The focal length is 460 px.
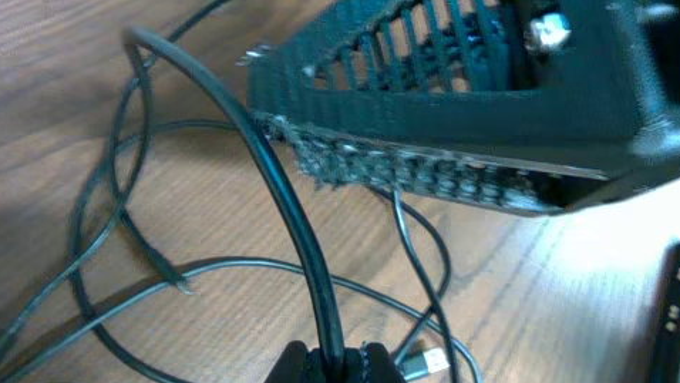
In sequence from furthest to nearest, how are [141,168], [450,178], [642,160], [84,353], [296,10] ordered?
[296,10] → [141,168] → [84,353] → [450,178] → [642,160]

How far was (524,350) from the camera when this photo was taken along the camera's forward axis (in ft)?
1.044

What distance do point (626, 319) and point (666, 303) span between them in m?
0.051

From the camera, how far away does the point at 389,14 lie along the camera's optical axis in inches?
3.89

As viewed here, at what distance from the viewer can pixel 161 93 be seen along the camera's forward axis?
0.298 metres

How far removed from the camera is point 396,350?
0.918ft

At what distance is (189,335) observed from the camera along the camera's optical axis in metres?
0.239

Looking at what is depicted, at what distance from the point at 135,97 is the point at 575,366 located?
35.5 centimetres

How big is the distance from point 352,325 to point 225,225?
97 mm

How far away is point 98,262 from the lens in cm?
23.8

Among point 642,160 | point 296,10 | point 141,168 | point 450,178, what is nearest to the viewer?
point 642,160

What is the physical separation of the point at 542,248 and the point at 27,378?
1.148 feet

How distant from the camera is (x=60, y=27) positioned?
29.1cm

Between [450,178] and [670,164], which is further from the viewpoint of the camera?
[450,178]

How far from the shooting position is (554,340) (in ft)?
1.091

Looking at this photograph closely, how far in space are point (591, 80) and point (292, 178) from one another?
0.245 metres

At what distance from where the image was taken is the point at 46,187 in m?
0.245

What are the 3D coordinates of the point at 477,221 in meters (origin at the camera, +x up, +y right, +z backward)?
(-0.023, 0.106, -0.356)

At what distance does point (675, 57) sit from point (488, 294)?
0.272 meters

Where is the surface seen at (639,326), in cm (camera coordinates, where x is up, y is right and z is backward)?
(-11.2, 24.8, -37.4)

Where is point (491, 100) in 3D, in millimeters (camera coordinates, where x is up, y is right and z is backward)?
(16, 26, -80)

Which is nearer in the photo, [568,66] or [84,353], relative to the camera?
[568,66]
